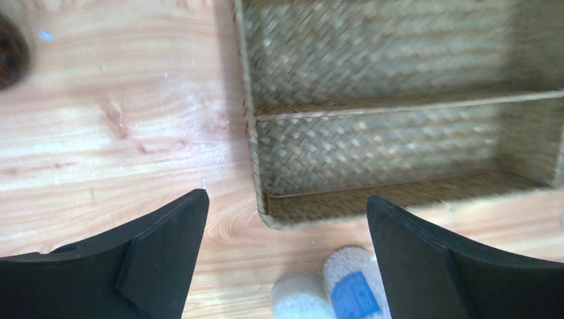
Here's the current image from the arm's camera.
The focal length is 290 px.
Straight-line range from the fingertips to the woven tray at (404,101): 16.5 cm.
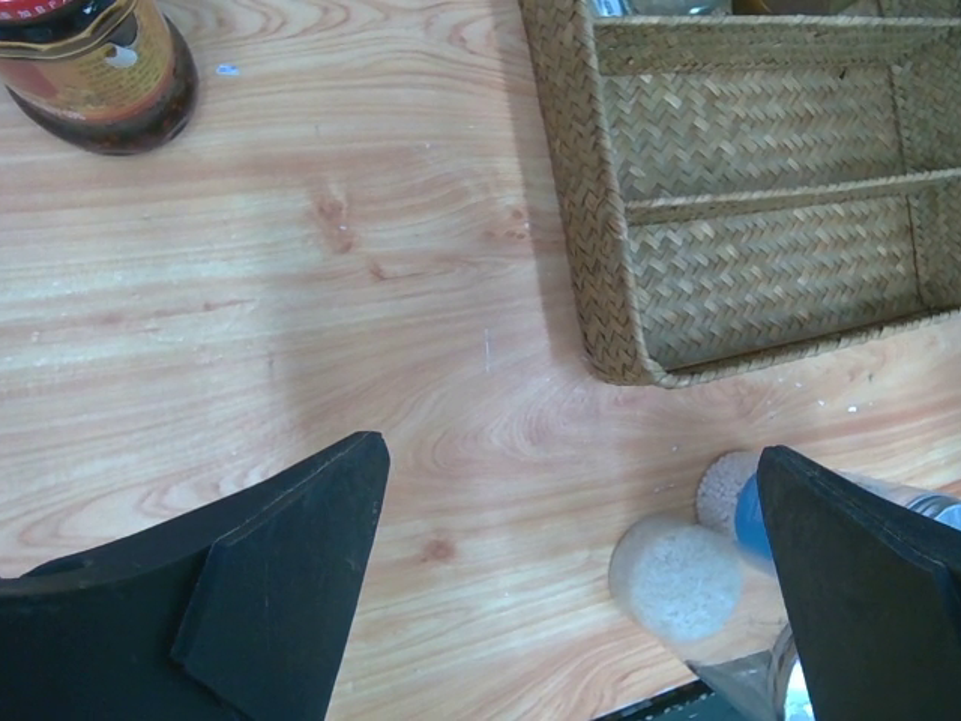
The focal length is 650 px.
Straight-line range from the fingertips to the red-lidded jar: 18.9 cm.
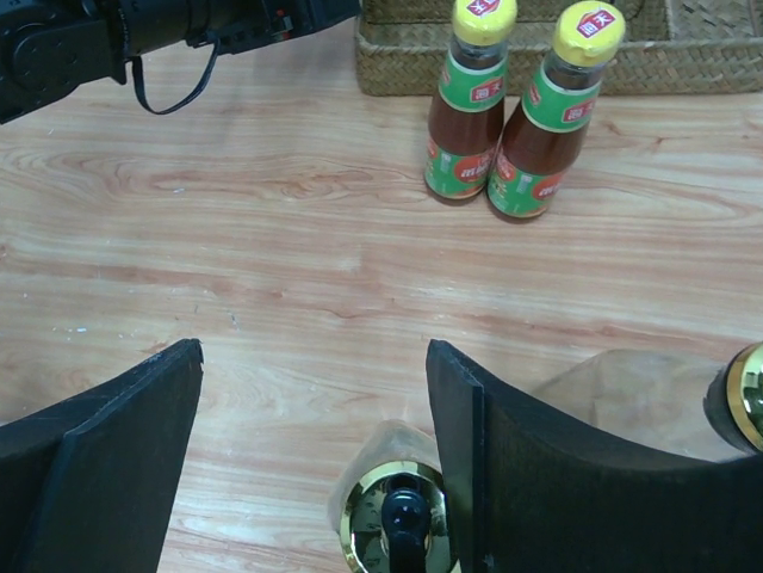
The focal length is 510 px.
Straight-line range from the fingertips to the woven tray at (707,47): 42.9 cm.
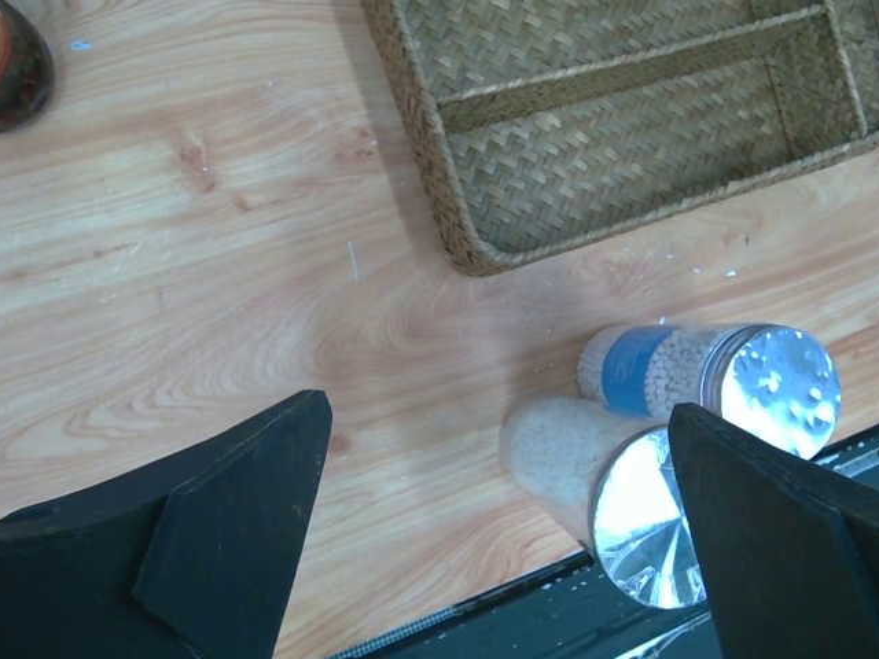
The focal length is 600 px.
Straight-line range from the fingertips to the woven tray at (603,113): 28.1 cm.
